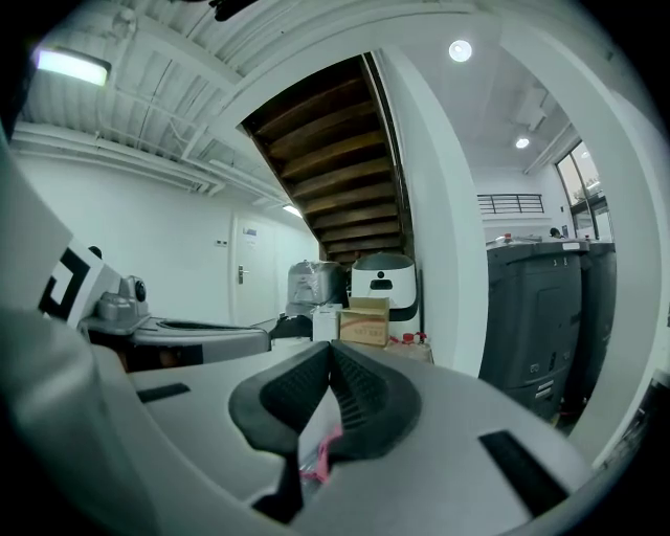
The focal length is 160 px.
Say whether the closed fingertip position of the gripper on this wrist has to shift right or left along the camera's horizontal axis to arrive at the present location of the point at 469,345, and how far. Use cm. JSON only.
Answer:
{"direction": "right", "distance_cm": 41.9}

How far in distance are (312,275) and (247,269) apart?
1.792 m

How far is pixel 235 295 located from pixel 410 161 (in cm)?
300.9

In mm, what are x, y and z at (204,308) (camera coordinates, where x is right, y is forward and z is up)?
(-1911, 1945, -660)

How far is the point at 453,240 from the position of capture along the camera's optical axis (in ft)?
1.349

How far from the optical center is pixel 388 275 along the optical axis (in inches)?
44.48

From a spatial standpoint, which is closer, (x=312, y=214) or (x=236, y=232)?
(x=312, y=214)

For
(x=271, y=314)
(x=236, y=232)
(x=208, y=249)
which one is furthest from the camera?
(x=271, y=314)

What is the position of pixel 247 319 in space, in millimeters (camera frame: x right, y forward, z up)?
(-1551, 2605, -1016)

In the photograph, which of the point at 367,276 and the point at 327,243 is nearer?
the point at 367,276

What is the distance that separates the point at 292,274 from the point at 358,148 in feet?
4.637

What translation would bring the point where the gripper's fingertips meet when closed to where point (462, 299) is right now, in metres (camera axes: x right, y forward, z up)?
(0.385, 0.273, -0.051)

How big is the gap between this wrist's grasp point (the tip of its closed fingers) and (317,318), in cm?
99.1

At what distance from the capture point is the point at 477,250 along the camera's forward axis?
1.193ft

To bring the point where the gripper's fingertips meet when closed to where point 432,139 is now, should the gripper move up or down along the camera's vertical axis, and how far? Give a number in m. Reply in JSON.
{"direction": "up", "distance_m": 0.490}

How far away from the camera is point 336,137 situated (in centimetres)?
129.0

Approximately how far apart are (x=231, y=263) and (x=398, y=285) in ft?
8.375

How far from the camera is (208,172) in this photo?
5.361 ft

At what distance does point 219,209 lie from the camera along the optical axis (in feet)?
7.269

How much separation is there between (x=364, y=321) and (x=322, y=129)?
164.0 cm

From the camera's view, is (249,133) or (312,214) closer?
(249,133)

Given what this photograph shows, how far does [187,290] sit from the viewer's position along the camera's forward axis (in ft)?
5.729

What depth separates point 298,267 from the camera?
5.297 ft

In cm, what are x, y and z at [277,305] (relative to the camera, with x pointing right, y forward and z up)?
(-120.0, 331.9, -90.0)

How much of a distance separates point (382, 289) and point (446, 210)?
2.559 feet

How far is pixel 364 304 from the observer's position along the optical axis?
115.3 cm

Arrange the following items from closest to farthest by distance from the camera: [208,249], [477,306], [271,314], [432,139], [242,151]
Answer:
[477,306]
[432,139]
[242,151]
[208,249]
[271,314]
